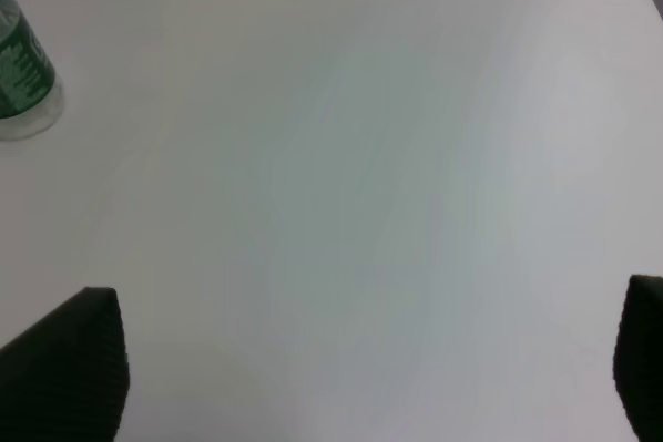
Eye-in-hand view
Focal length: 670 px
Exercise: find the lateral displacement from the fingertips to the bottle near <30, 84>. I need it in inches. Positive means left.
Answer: 7.4
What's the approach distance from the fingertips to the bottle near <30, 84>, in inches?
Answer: 11.0
